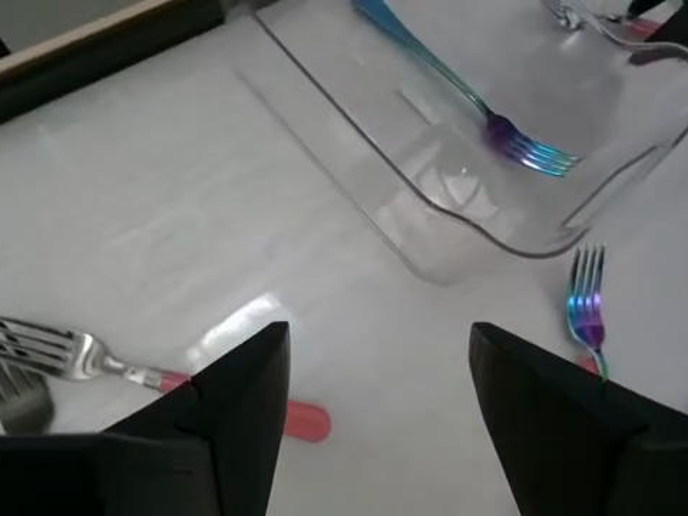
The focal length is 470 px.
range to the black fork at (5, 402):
0.251 metres
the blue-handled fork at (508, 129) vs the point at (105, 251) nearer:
the point at (105, 251)
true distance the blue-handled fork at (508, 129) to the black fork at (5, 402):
0.383 metres
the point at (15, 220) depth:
0.286 metres
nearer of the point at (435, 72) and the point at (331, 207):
the point at (331, 207)
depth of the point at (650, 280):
0.352 metres
